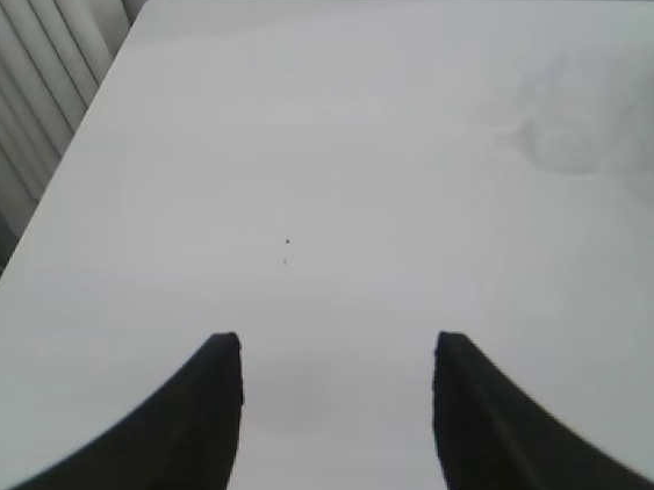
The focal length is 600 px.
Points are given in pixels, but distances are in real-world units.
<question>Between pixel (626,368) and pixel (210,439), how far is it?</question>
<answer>38.8cm.</answer>
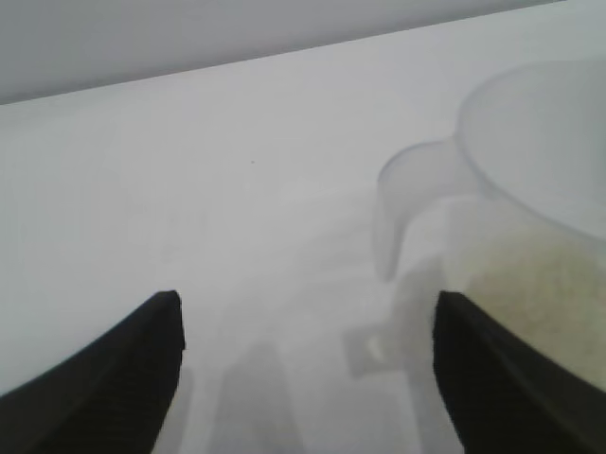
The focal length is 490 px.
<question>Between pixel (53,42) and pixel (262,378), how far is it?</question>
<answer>26.7cm.</answer>
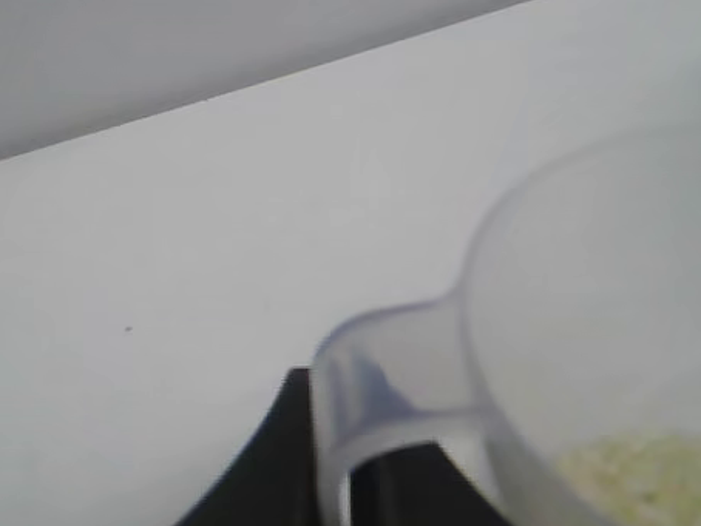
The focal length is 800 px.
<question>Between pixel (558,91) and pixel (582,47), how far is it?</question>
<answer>3.4cm.</answer>
